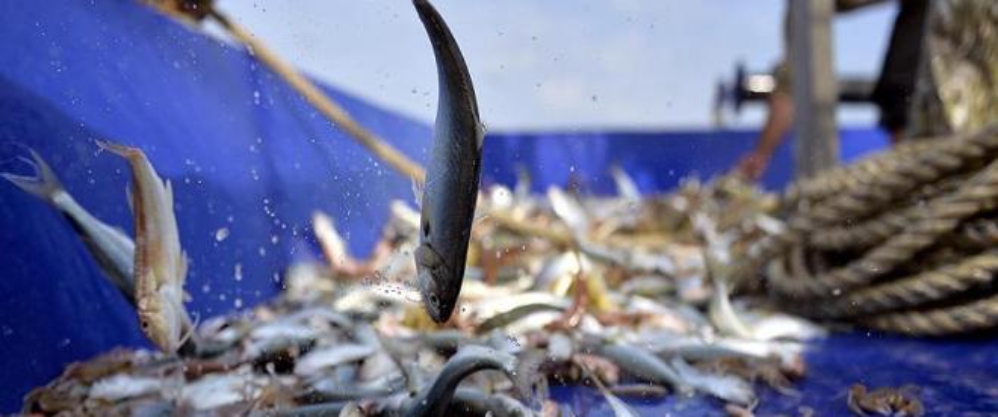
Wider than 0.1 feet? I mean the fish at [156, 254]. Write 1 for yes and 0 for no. 1
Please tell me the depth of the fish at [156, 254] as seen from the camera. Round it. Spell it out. Four feet
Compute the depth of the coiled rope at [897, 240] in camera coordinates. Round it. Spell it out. Five feet
